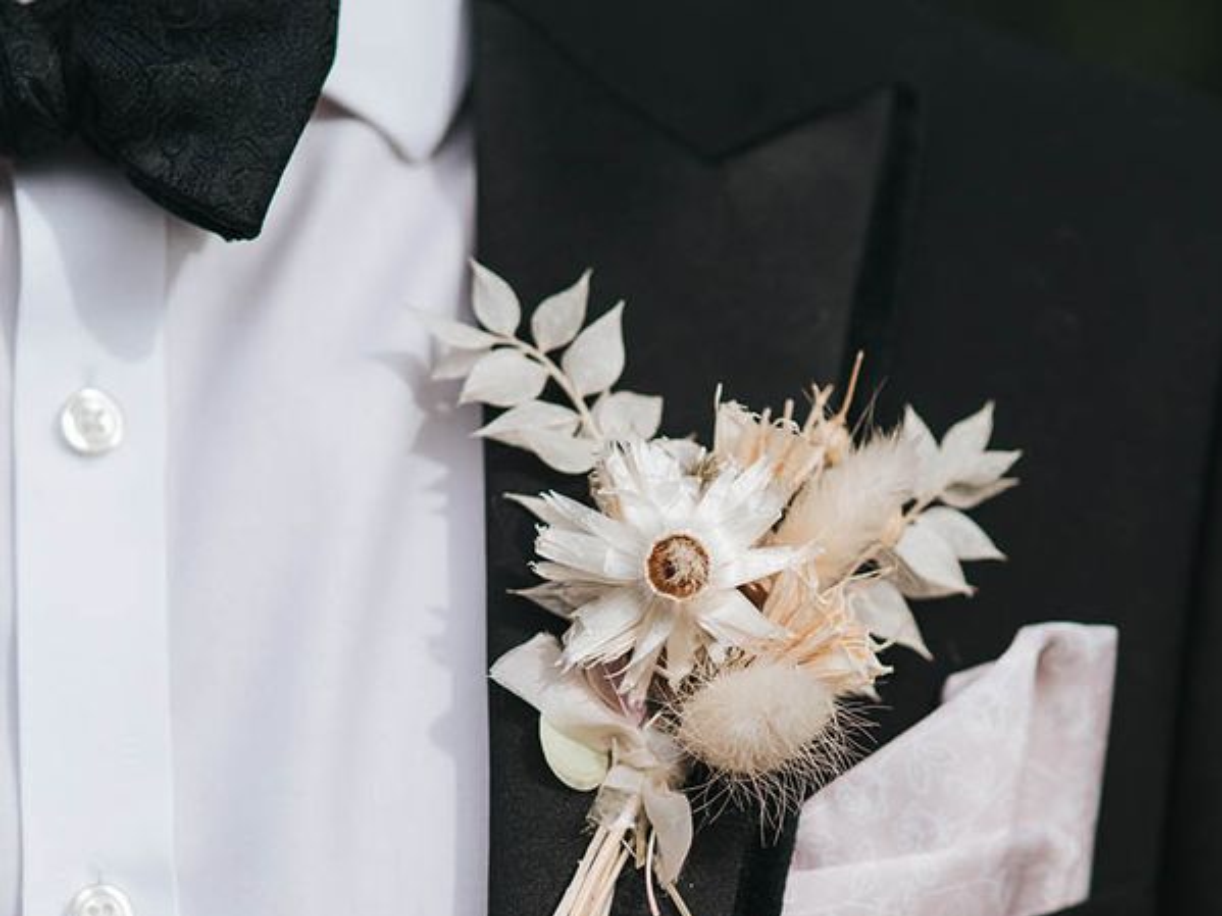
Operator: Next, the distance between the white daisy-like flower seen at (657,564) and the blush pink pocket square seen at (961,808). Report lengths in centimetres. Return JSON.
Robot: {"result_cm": 7.5}
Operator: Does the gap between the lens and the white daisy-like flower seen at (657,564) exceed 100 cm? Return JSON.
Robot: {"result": false}
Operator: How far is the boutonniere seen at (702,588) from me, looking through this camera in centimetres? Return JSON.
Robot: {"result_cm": 50.1}
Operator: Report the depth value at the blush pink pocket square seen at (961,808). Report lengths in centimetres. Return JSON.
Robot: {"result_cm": 53.6}
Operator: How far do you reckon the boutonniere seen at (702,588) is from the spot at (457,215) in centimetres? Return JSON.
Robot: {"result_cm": 9.9}
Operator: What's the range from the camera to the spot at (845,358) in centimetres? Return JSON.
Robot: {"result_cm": 54.8}
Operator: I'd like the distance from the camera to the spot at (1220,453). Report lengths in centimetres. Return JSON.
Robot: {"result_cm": 58.5}
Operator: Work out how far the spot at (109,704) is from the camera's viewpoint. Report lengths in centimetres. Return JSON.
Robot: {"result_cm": 51.7}
